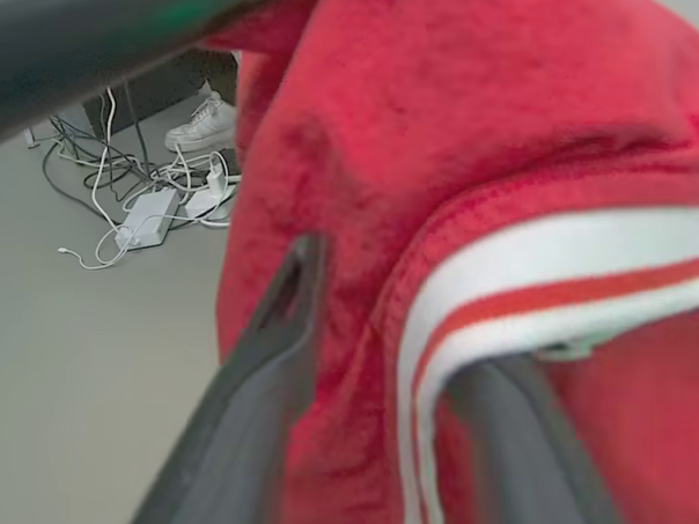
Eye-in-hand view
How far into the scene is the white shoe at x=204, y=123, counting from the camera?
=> 165 cm
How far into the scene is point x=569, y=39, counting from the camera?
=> 8 cm
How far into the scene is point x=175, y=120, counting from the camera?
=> 179 cm
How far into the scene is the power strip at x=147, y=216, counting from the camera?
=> 128 cm
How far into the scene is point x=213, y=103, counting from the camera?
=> 165 cm
